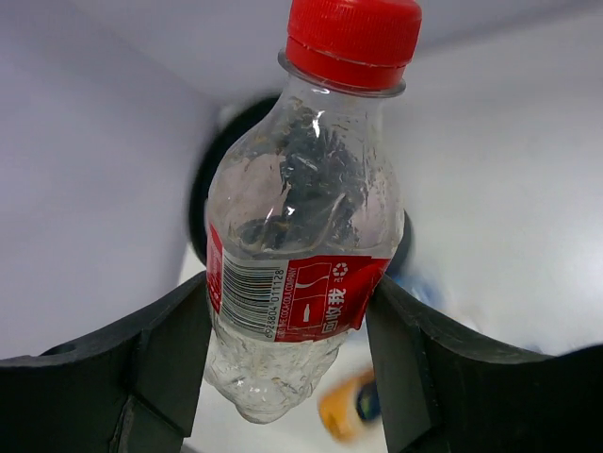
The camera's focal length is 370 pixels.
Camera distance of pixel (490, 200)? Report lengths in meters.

That's 0.470 m.

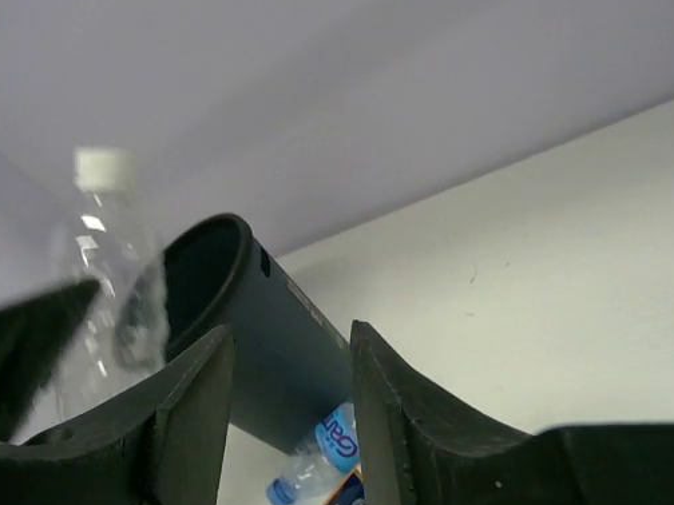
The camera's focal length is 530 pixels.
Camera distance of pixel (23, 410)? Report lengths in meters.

That's 0.255 m.

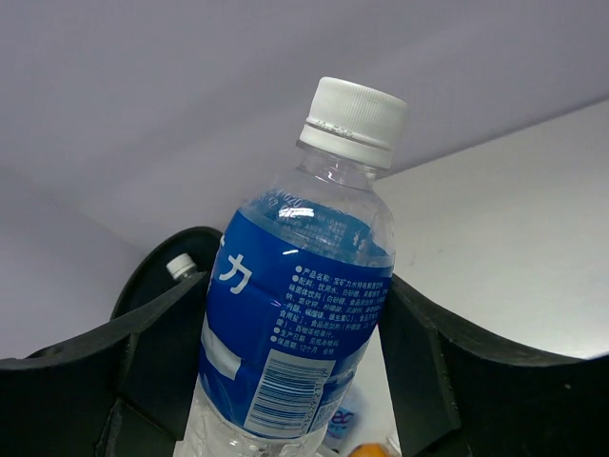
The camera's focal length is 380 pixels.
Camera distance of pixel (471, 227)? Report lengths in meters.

That's 0.546 m.

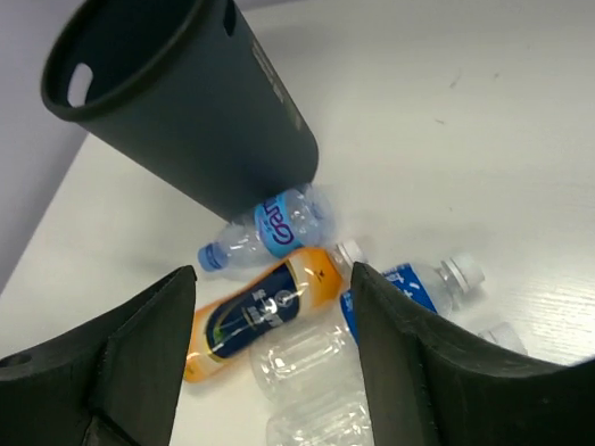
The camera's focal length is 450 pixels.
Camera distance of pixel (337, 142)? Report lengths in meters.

That's 0.539 m.

